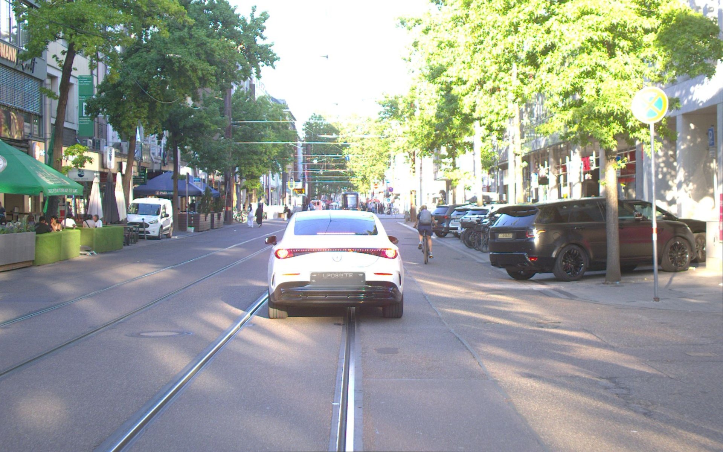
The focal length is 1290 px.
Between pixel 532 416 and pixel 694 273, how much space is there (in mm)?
19557

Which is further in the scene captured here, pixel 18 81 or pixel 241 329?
pixel 18 81

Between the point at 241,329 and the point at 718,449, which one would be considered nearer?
the point at 718,449

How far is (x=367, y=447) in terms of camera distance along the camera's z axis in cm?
828

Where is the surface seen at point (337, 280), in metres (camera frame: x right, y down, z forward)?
(-0.27, 0.74, 16.33)

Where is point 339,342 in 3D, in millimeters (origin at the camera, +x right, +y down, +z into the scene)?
(-227, 1365, 14648)

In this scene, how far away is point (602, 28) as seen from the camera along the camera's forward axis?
2511 cm

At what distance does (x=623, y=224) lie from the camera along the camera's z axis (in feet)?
86.3

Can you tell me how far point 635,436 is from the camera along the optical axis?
29.0ft

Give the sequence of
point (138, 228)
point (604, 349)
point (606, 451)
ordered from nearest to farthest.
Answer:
point (606, 451) → point (604, 349) → point (138, 228)

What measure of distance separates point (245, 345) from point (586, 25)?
13560 mm

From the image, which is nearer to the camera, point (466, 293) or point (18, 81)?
point (466, 293)

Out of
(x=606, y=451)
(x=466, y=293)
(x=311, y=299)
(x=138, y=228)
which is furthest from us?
(x=138, y=228)

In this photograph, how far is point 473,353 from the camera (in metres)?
13.4

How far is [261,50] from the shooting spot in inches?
2196

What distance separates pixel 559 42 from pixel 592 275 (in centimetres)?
492

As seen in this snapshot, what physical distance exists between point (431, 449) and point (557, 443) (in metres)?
0.91

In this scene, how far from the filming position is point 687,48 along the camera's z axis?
1000 inches

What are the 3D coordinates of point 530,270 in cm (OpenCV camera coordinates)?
(360, 103, 2720)

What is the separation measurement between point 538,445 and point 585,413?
4.81 ft

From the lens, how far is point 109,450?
814 cm

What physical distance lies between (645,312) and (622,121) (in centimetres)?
722

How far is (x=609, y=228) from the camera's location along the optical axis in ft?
89.7
